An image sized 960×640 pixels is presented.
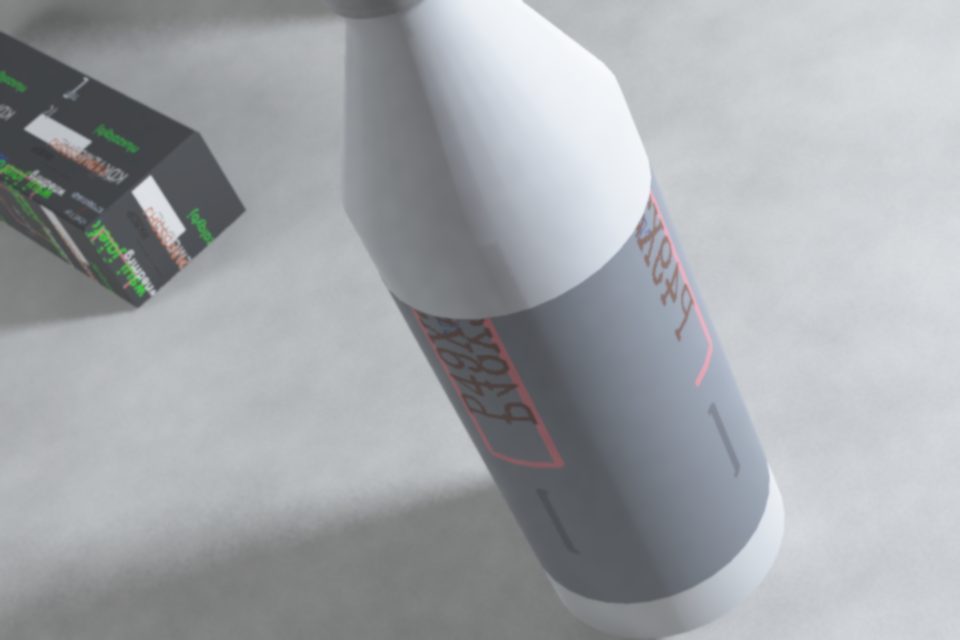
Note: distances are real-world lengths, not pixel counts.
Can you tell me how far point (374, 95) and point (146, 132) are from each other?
26.5cm

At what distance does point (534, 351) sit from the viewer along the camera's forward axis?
1.282 feet

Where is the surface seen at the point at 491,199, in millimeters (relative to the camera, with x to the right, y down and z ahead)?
(2, -23, 367)

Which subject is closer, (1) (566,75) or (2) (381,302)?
(1) (566,75)

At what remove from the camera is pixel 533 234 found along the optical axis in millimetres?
370

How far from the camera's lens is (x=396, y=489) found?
0.524 meters

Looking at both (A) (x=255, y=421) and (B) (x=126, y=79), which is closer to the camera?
(A) (x=255, y=421)

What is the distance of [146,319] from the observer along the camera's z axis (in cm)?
61.1

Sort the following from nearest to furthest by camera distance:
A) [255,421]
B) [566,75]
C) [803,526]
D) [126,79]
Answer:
[566,75] < [803,526] < [255,421] < [126,79]

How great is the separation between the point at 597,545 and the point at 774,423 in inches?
3.09

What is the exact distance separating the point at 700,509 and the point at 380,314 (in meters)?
0.165

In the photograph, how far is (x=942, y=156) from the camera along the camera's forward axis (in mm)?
537

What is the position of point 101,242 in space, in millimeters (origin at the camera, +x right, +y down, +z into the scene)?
(-116, -24, 596)

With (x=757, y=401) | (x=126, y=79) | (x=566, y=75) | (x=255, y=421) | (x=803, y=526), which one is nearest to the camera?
(x=566, y=75)

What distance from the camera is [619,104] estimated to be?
382 millimetres

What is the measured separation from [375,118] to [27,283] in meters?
0.308

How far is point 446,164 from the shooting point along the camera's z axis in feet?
1.197

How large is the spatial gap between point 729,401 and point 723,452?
11 mm

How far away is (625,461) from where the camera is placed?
1.367ft

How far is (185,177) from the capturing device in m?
0.609

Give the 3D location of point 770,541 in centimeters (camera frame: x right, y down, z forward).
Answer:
(6.9, 5.3, 46.2)

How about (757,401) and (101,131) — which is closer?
(757,401)
